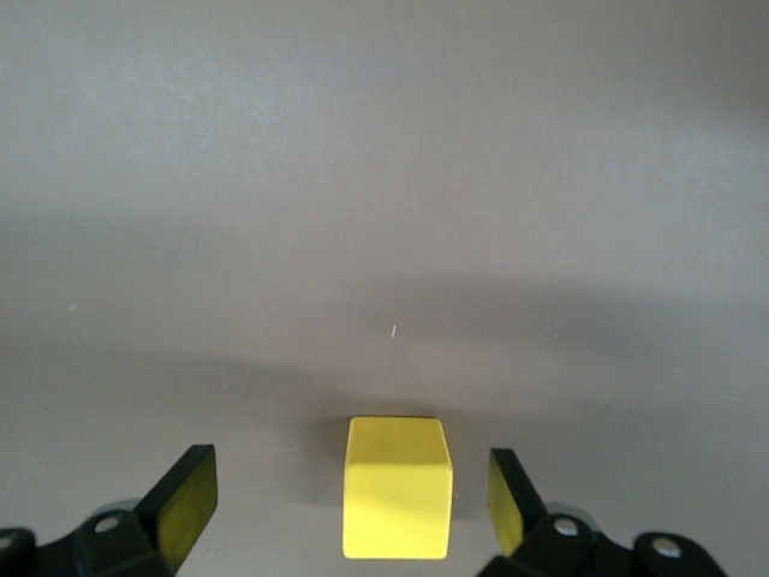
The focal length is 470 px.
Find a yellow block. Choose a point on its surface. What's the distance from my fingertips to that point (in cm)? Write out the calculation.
Where the fingertips would meet: pixel (356, 459), depth ≈ 16.4 cm
Yellow block: pixel (395, 488), depth ≈ 21.0 cm
Ahead = object depth - fingertip depth = 21.0 - 16.4 = 4.6 cm
Right of the fingertips ≈ 1.5 cm
Down from the fingertips ≈ 3.0 cm
Total distance = √(ahead² + right² + down²) = √(4.6² + 1.5² + 3.0²) = 5.7 cm
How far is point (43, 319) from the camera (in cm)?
25.1
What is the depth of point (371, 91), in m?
0.226
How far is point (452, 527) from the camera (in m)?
0.271
